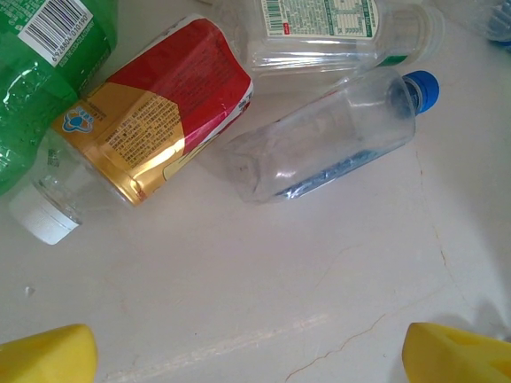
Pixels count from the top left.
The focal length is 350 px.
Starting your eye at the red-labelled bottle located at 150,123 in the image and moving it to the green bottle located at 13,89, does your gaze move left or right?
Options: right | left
left
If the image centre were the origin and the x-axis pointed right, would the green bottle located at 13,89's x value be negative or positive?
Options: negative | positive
negative
